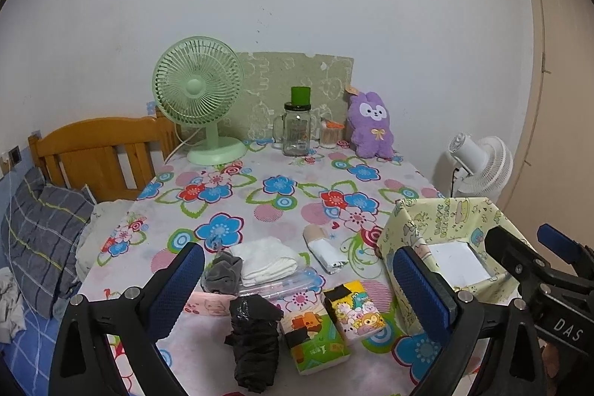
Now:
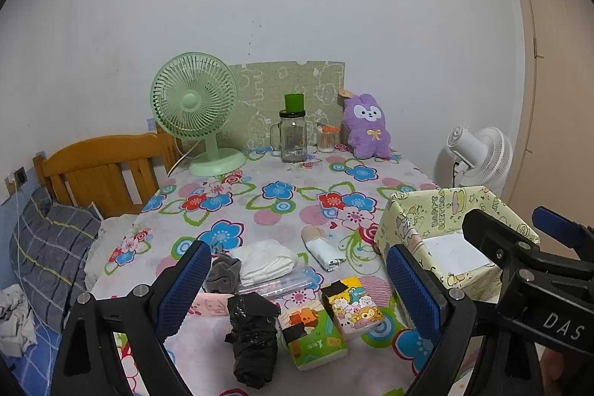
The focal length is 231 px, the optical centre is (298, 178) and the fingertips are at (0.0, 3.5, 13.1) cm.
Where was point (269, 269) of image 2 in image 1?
[272, 270]
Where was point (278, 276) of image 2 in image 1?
[280, 277]
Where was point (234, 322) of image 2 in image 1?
[236, 325]
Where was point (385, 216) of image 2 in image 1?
[391, 222]
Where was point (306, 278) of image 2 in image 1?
[308, 280]
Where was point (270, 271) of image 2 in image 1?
[272, 273]
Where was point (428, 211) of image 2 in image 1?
[432, 219]
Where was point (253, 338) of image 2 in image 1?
[255, 341]
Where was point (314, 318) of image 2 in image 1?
[317, 323]
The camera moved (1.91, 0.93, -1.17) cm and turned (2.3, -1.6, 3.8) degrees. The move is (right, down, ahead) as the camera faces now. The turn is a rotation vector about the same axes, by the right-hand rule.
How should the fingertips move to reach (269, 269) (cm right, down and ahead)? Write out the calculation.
Match in image 1: (272, 270)
Lens distortion: small
Without the rotation = (272, 270) rotated by (-2.3, 1.6, -3.8) degrees = (285, 282)
Disparity in x = 285 - 269 = 16 px
Pixels from centre = 285 - 298 = -13 px
Depth = (focal length * move right - pixels from centre * move ahead) / disparity = (231 * 1.91 - (-13) * (-1.17)) / 16 = (441.21 - 15.21) / 16 = 426 / 16 = 26.6 cm
Right of the camera ~ -3.5 cm
Down from the camera ~ 11.1 cm
From the fingertips = (right, down, depth) - fingertips = (-3.5, 11.1, 26.6) - (0.0, 3.5, 13.1) = (-3.5, 7.6, 13.5) cm
If I closed now, would that point be between the fingertips? no
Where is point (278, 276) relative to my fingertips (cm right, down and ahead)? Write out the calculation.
Match in image 1: (280, 277)
Lens distortion: too large to triangulate
Depth by eye ~ 26.8 cm
Right of the camera ~ -2.5 cm
Down from the camera ~ 12.1 cm
From the fingertips = (right, down, depth) - fingertips = (-2.5, 12.1, 26.8) - (0.0, 3.5, 13.1) = (-2.5, 8.6, 13.7) cm
If I closed now, would that point be between the fingertips? no
